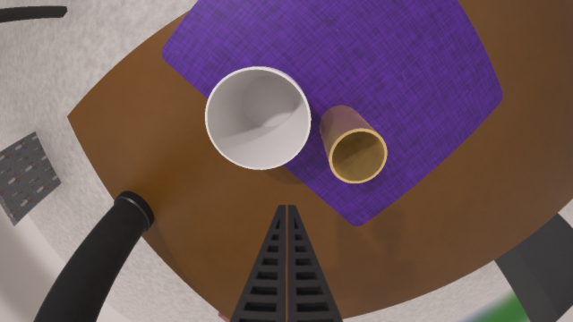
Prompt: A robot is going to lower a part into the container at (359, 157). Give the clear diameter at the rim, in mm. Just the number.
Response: 51

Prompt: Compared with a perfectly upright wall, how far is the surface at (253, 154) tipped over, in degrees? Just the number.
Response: 4

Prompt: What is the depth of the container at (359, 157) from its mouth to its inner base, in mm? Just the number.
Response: 88

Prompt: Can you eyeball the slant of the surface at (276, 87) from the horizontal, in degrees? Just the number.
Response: 0

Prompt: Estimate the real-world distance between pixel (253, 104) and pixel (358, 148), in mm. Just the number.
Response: 140

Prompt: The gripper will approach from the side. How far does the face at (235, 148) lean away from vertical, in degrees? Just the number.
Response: 4

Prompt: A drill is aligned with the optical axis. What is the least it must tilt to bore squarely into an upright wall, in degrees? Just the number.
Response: 63

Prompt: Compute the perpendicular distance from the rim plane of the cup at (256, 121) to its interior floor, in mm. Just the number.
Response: 88

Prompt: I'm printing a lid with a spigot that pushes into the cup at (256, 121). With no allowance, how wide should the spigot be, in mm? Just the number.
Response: 91

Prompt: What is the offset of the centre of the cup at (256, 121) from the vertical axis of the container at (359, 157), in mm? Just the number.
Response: 98

